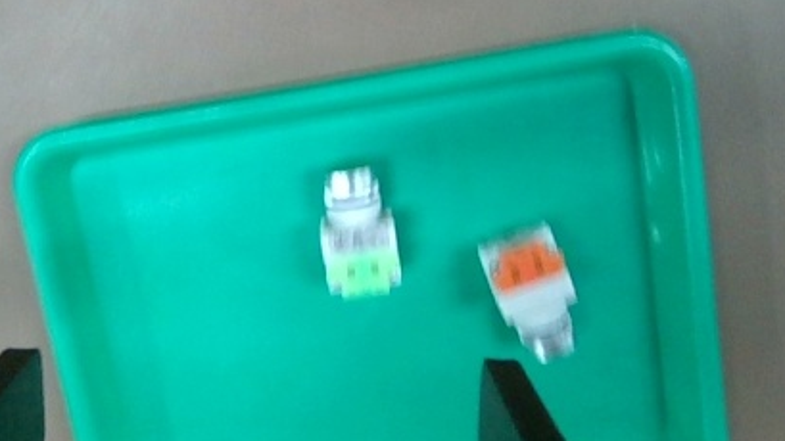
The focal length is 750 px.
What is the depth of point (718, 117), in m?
0.380
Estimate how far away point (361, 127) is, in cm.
38.5
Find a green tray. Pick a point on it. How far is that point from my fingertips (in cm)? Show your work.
Where the fingertips would meet: pixel (262, 400), depth ≈ 16.4 cm
Green tray: pixel (261, 417), depth ≈ 41.4 cm
Forward = object depth − fingertip depth = 41.4 − 16.4 = 25.0 cm
Right of the fingertips ≈ -1.6 cm
Down from the fingertips ≈ 10.4 cm
Distance = √(forward² + right² + down²) = √(25.0² + (-1.6)² + 10.4²) = 27.1 cm
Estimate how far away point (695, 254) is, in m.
0.365
